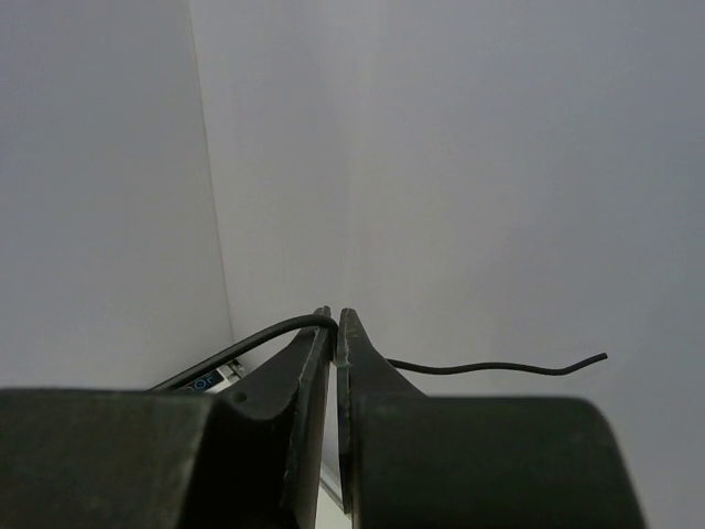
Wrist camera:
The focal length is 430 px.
Query: Tell me the distance between the camera and pixel (278, 363). Give it in m.
Result: Approx. 0.095m
Query: how far away is pixel (151, 136) from pixel (80, 240)
Give it in m.
Result: Approx. 0.136m
Query: If I'm looking through this camera, how far away is pixel (138, 300) in m?
Result: Approx. 0.546m
